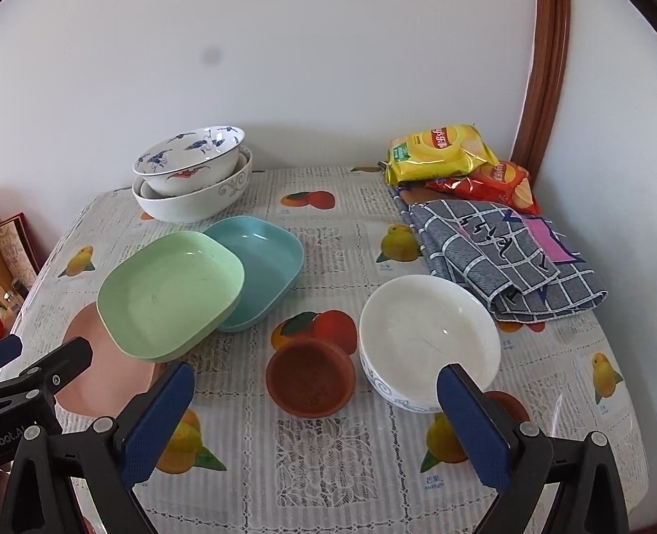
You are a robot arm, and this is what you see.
The distance from the camera to the point at (106, 302) comes out to 22.9 centimetres.
The distance from the camera to the point at (128, 151) comes out to 45.6 centimetres.
The distance from the camera to the point at (474, 221) comes out to 35.8 centimetres.
The distance from the camera to the point at (117, 197) comes out to 47.2 centimetres.
The distance from the camera to the point at (283, 82) comes out to 43.5 centimetres.
The distance from the camera to the point at (289, 176) comes out to 50.6 centimetres.
The distance of the point at (414, 375) from the point at (289, 176) is about 39.6 centimetres.
